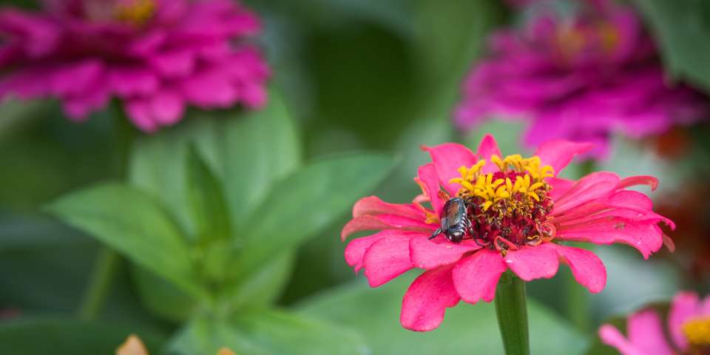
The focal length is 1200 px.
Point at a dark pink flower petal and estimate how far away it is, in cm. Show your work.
Pixel: (615, 234)
Opposite edges: (557, 228), (662, 237)
Size in the image = √((662 - 557)² + (237 - 228)²) = 105 px
Actual size ≈ 2.2 cm
Distance from the camera = focal length · actual size / size in the image = 1200 · 2.2 / 105 = 25.1 cm
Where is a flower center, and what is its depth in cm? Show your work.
Pixel: (508, 202)
Opposite edges: (478, 162), (540, 242)
Size in the image = √((540 - 478)² + (242 - 162)²) = 101 px
Actual size ≈ 2.3 cm
Distance from the camera = focal length · actual size / size in the image = 1200 · 2.3 / 101 = 27.3 cm
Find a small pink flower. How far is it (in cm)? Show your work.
Pixel: (498, 227)
Opposite edges: (347, 251), (648, 200)
Size in the image = √((648 - 347)² + (251 - 200)²) = 305 px
Actual size ≈ 6.7 cm
Distance from the camera = focal length · actual size / size in the image = 1200 · 6.7 / 305 = 26.4 cm
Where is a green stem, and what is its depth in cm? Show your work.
Pixel: (108, 254)
Opposite edges: (93, 319), (121, 109)
Size in the image = √((121 - 93)² + (319 - 109)²) = 212 px
Actual size ≈ 7.0 cm
Distance from the camera = focal length · actual size / size in the image = 1200 · 7.0 / 212 = 39.6 cm
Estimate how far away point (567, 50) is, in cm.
42.0
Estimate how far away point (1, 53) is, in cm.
37.7
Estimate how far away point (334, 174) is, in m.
0.34
